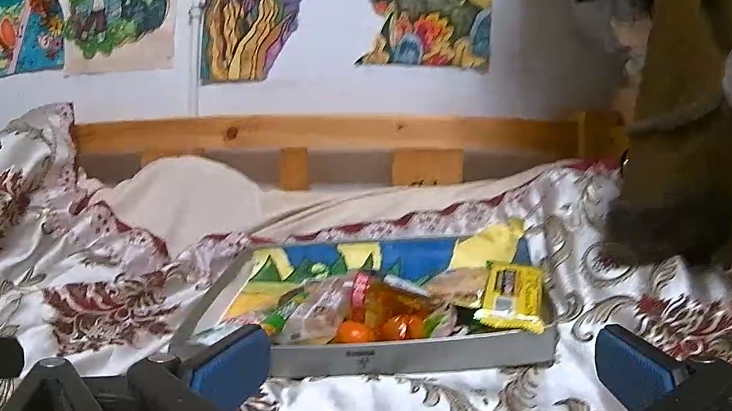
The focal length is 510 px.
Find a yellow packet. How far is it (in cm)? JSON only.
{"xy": [514, 289], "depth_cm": 43.7}
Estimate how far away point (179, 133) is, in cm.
76.2
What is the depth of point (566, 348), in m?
0.44
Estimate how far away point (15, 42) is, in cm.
72.0
